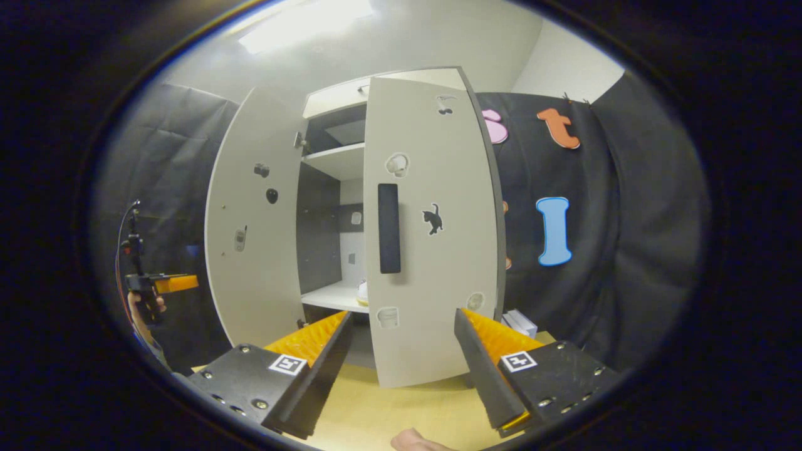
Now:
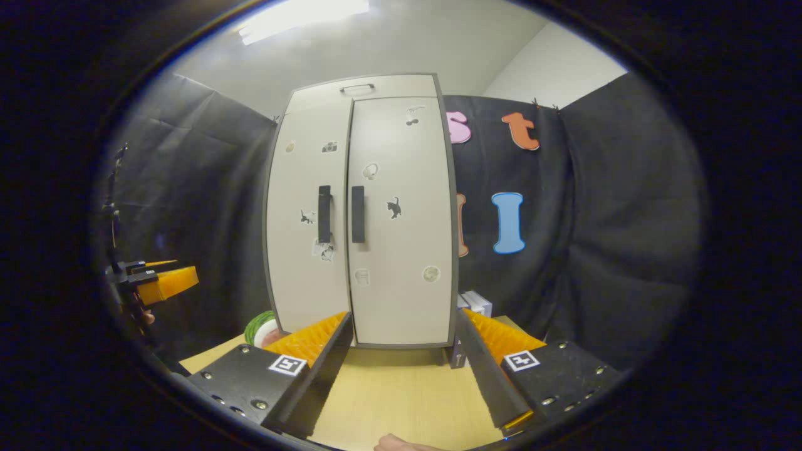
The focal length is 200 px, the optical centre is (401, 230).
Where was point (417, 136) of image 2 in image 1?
[453, 130]
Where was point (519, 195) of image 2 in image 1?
[565, 200]
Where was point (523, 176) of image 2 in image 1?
[567, 179]
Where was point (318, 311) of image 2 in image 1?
hidden
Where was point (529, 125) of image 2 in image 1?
[565, 121]
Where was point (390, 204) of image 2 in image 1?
[427, 214]
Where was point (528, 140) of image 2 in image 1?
[568, 138]
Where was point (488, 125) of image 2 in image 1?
[523, 123]
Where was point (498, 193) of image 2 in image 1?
[542, 198]
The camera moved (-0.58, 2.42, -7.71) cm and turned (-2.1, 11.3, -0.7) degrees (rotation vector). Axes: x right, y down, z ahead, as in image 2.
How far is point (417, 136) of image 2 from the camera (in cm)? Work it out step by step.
Same point in image 1: (453, 130)
Lens distortion: too large to triangulate
Depth by eye ≈ 47.2 cm
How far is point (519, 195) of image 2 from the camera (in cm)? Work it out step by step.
Same point in image 1: (565, 200)
Lens distortion: too large to triangulate
Depth by eye ≈ 82.5 cm
